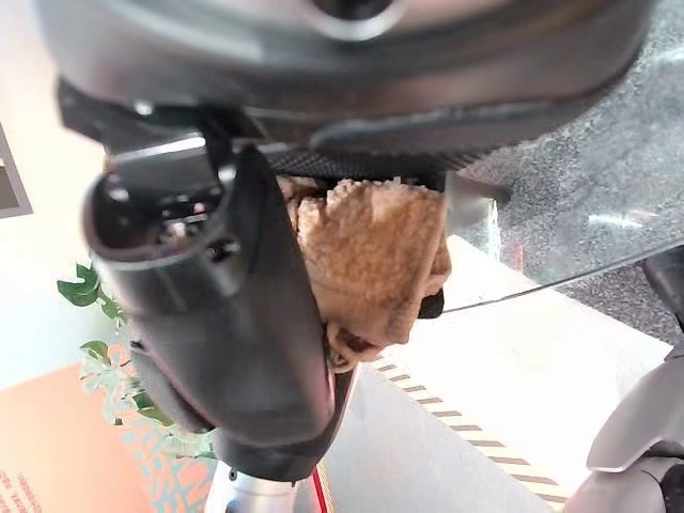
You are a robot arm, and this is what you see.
How much more remote from the camera is the spot at pixel (284, 471) than the spot at pixel (177, 24)? Answer: 13.6 cm
Depth of the spot at pixel (133, 234) from the viewer? Answer: 6.1 cm
Depth of the spot at pixel (53, 346) from the viewer? Answer: 108.8 cm
Which one is farther, camera-wise: the spot at pixel (654, 315) or the spot at pixel (229, 215)? Answer: the spot at pixel (654, 315)
What's the depth of the spot at pixel (661, 425) in this frame? Answer: 24.5 cm
The spot at pixel (53, 346) is how far from the spot at pixel (661, 425)? Answer: 149.0 cm
